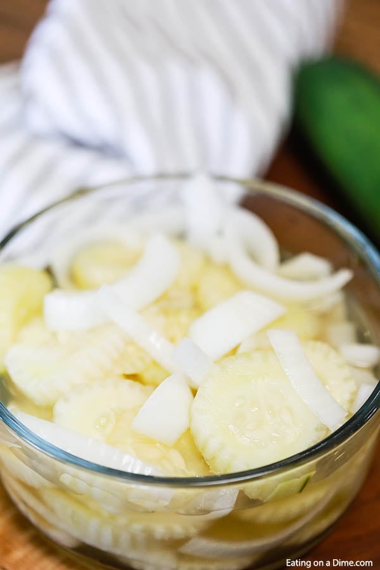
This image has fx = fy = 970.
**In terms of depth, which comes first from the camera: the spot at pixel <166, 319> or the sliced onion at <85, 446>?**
The sliced onion at <85, 446>.

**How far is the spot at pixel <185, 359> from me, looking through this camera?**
384 mm.

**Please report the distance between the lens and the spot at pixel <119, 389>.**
382 mm.

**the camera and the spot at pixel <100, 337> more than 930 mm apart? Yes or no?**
No.

